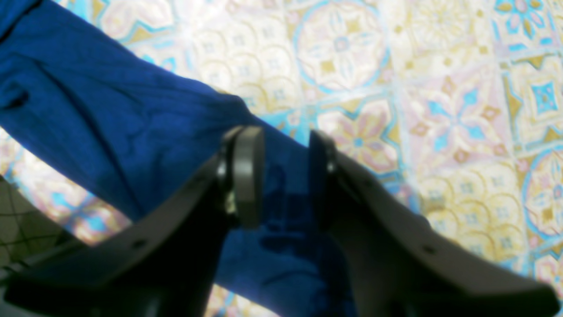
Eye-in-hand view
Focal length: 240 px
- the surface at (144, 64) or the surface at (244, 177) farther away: The surface at (144, 64)
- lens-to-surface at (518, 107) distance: 9 inches
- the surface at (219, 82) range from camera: 9 inches
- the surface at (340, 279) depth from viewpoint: 9 inches
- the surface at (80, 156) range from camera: 9 inches
